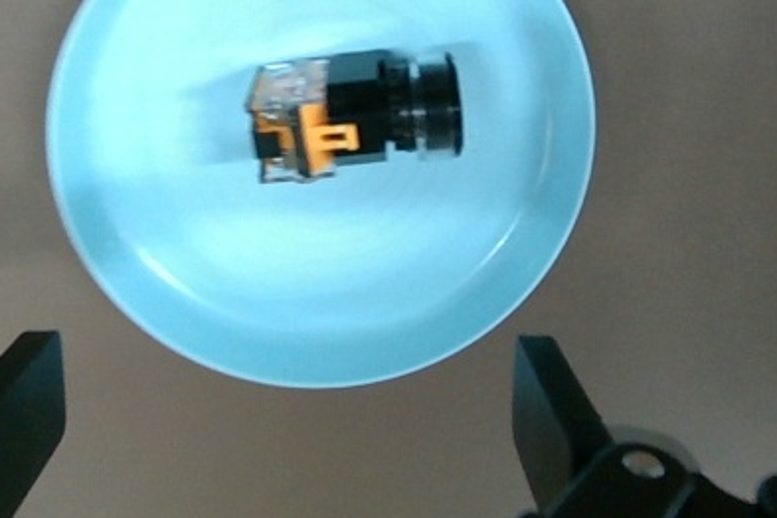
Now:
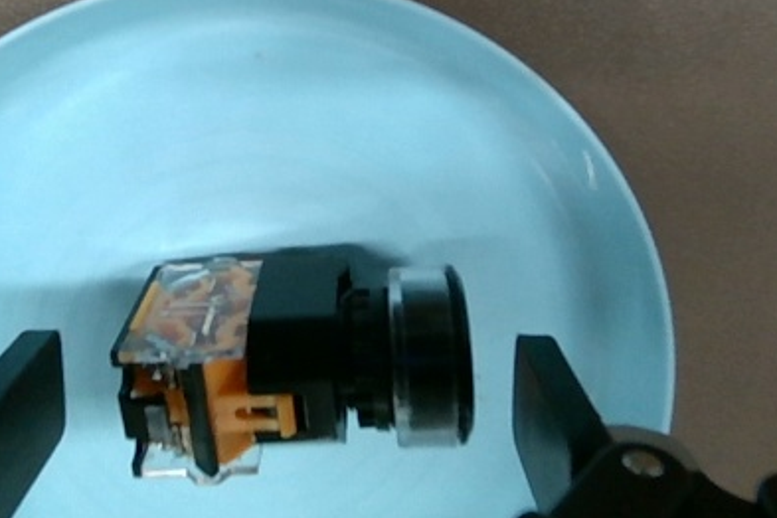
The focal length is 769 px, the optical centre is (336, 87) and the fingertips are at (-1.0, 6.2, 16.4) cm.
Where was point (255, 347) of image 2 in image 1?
[331, 97]
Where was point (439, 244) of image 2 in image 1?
[442, 46]
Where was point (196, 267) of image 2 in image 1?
[285, 66]
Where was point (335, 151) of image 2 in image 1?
out of view
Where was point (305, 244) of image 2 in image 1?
[353, 50]
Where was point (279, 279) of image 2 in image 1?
[341, 64]
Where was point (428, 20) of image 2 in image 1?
out of view
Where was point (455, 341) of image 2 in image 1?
[451, 95]
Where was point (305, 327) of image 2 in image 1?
[360, 86]
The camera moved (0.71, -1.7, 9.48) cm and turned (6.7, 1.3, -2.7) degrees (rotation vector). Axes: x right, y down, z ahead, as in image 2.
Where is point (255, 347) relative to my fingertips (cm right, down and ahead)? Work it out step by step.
In image 1: (331, 97)
Lens distortion: small
With the camera's turn undone = (331, 97) rotated by (-6.7, -1.3, 2.7) degrees = (311, 187)
Disparity in y = 187 - 347 = -160 px
Pixels from centre = 187 - 87 = 100 px
Depth = (focal length * move down - pixels from centre * move ahead) / disparity = (769 * (-1.7) - 100 * 9.48) / (-160) = (-1307.3 - 948) / (-160) = -2255.3 / (-160) = 14.1 cm
Right of the camera = (x - centre x) * depth / focal length = (255 - 336) * 14.1 / 769 = -1.5 cm
Down from the camera = (y - centre y) * depth / focal length = (347 - 87) * 14.1 / 769 = 4.8 cm
From the fingertips = (right, down, depth) - fingertips = (-1.5, 4.8, 14.1) - (-1.0, 6.2, 16.4) = (-0.5, -1.4, -2.3) cm
Between the fingers? maybe
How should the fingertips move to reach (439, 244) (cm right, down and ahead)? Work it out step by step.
In image 1: (442, 46)
Lens distortion: small
With the camera's turn undone = (442, 46) rotated by (-6.7, -1.3, 2.7) degrees = (424, 141)
Disparity in y = 141 - 244 = -103 px
Pixels from centre = 141 - 87 = 54 px
Depth = (focal length * move down - pixels from centre * move ahead) / disparity = (769 * (-1.7) - 54 * 9.48) / (-103) = (-1307.3 - 511.92) / (-103) = -1819.22 / (-103) = 17.7 cm
Right of the camera = (x - centre x) * depth / focal length = (439 - 336) * 17.7 / 769 = 2.4 cm
Down from the camera = (y - centre y) * depth / focal length = (244 - 87) * 17.7 / 769 = 3.6 cm
From the fingertips = (right, down, depth) - fingertips = (2.4, 3.6, 17.7) - (-1.0, 6.2, 16.4) = (3.4, -2.6, 1.3) cm
Between the fingers? no
